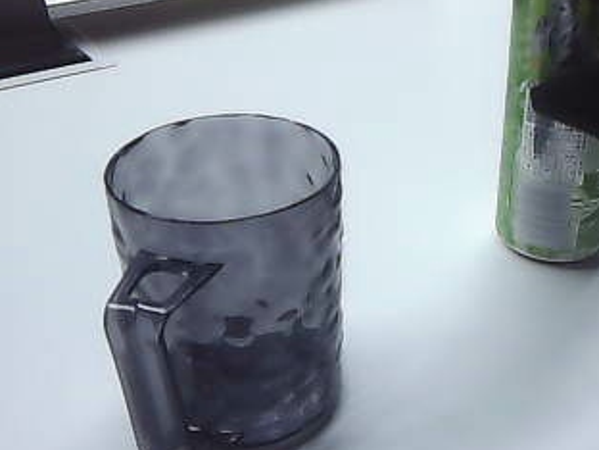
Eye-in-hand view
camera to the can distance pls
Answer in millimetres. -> 371
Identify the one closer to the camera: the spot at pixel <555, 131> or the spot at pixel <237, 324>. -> spot at pixel <237, 324>
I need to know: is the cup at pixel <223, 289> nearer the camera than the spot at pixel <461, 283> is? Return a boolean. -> True
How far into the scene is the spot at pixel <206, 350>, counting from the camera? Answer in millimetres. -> 274
